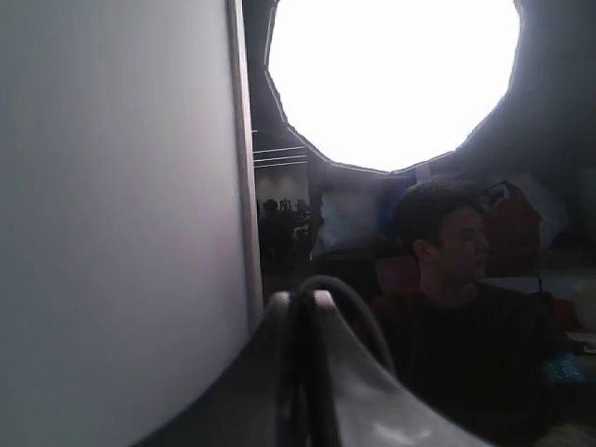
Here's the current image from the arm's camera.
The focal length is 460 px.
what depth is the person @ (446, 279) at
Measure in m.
1.26
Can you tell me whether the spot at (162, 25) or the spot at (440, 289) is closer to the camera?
spot at (162, 25)
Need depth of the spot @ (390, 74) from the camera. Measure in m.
1.59
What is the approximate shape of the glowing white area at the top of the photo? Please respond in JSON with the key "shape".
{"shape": "round"}
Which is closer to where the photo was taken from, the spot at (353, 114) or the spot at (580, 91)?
spot at (353, 114)
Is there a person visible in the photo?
Yes, there is.
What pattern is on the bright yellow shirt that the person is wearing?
The shirt is dark, not bright yellow.
